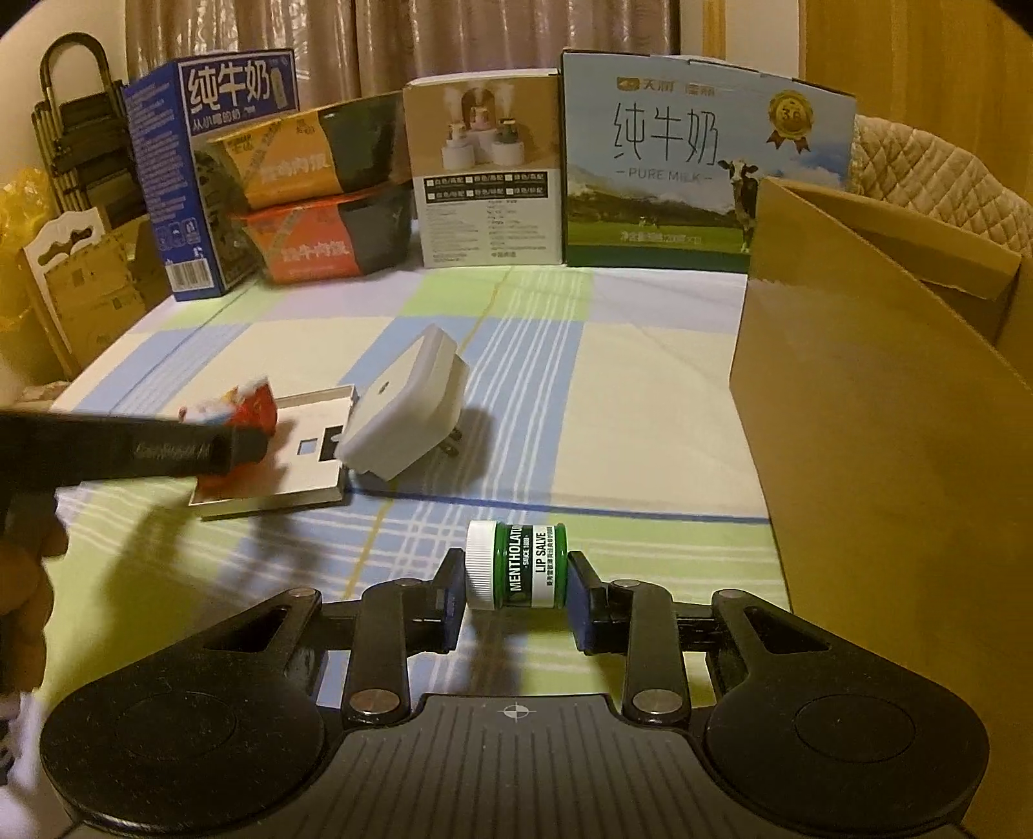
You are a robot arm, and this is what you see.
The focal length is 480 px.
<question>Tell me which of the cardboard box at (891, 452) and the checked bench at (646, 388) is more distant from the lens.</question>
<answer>the checked bench</answer>
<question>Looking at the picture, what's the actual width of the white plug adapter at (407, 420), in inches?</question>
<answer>around 2.8 in</answer>
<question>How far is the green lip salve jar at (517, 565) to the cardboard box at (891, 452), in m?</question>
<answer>around 0.109 m</answer>
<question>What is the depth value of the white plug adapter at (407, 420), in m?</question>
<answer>around 0.193 m</answer>
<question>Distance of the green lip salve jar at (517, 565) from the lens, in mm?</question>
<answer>around 133 mm</answer>
